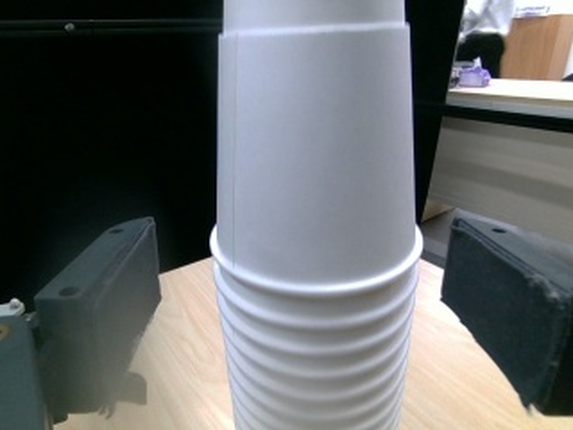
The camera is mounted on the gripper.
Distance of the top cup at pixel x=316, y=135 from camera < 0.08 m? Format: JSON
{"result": false}
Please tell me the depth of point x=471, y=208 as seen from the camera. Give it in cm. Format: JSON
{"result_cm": 172.3}
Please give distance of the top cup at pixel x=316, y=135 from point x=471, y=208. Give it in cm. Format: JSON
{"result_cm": 179.1}
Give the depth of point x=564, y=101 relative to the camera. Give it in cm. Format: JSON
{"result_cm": 132.1}
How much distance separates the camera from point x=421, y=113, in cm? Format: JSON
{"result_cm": 136.2}
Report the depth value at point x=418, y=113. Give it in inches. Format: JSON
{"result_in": 53.7}
